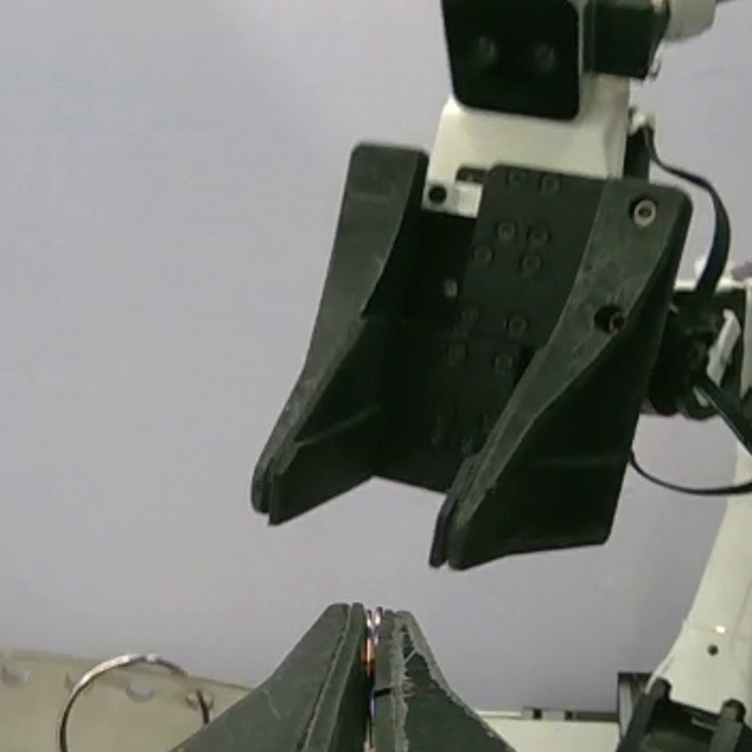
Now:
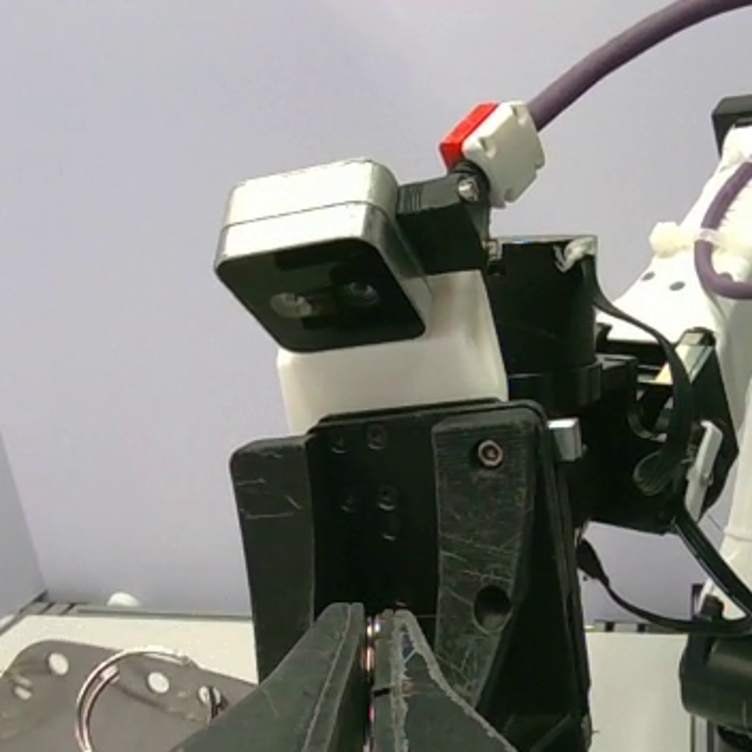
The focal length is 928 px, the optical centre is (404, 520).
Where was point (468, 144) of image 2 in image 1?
moved
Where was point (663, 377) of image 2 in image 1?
moved
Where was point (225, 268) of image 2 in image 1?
moved
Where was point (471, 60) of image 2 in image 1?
hidden
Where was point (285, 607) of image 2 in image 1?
moved
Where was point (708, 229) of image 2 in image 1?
moved
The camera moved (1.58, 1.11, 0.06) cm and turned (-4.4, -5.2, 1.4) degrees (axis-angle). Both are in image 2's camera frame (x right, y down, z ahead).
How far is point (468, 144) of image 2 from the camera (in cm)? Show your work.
Same point in image 1: it moved, so can't triangulate
Depth ≈ 21.2 cm
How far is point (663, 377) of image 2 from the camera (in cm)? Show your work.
Same point in image 1: it moved, so can't triangulate
Depth ≈ 33.9 cm
